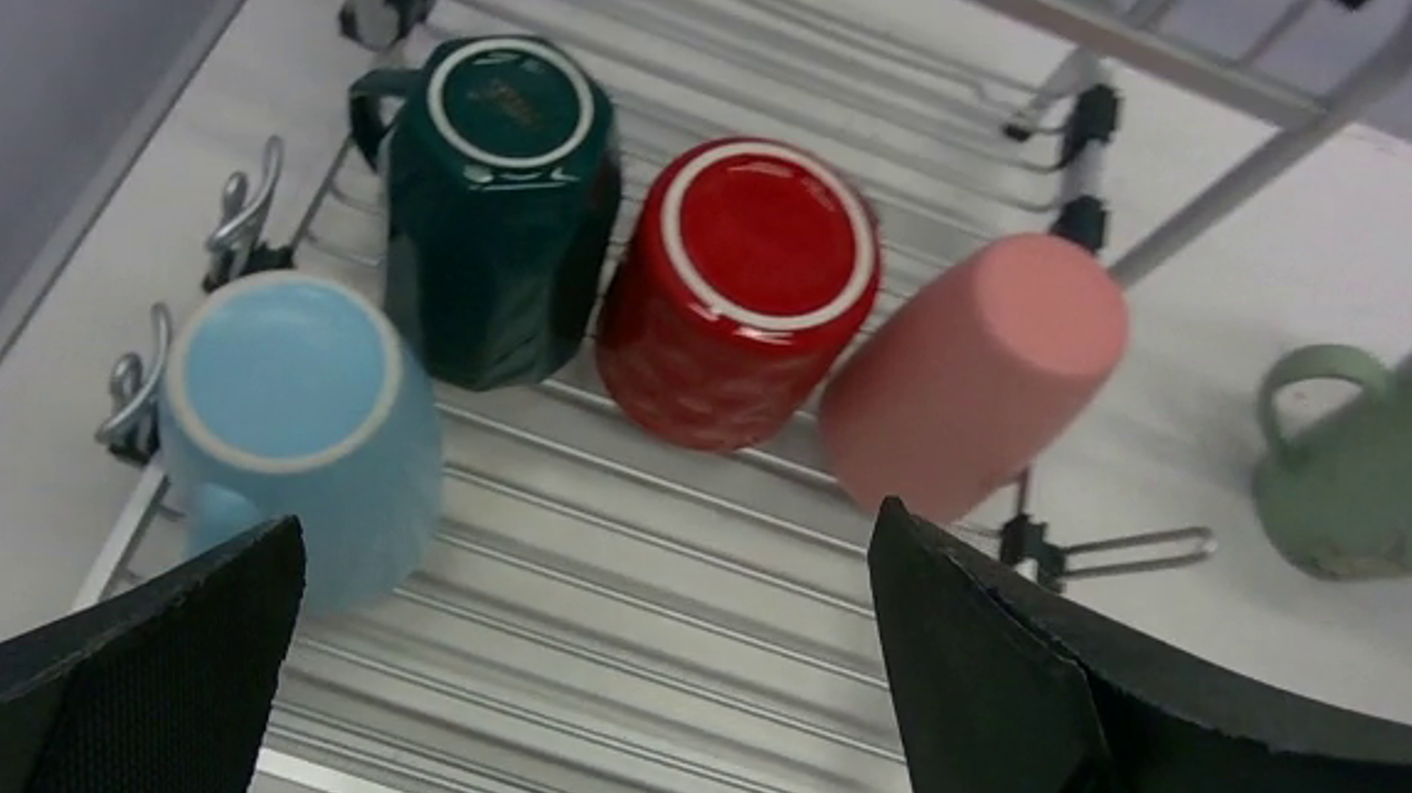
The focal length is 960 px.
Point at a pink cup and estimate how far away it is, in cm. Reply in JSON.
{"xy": [1004, 348], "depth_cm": 28.4}
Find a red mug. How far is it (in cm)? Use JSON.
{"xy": [747, 277], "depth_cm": 29.9}
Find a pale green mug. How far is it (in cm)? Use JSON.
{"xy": [1331, 483], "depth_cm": 40.7}
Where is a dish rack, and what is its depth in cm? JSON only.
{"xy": [619, 688], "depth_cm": 37.4}
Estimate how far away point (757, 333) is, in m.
0.293
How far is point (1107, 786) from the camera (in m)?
0.067
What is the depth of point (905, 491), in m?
0.351
